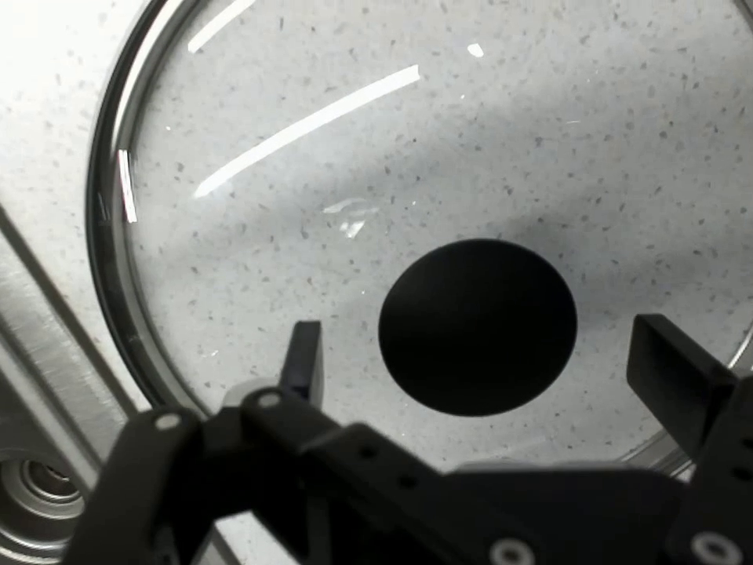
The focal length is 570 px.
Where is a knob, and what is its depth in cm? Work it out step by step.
Pixel: (478, 329)
Opposite edges: (379, 322), (576, 332)
Apparent span = sqrt((576 - 379)^2 + (332 - 322)^2) = 197 px
True span: about 5.8 cm
Distance = focal length * true span / apparent span = 570 * 5.8 / 197 = 16.8 cm
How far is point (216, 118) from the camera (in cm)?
21.0
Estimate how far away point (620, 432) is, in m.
0.26
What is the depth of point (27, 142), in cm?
21.5
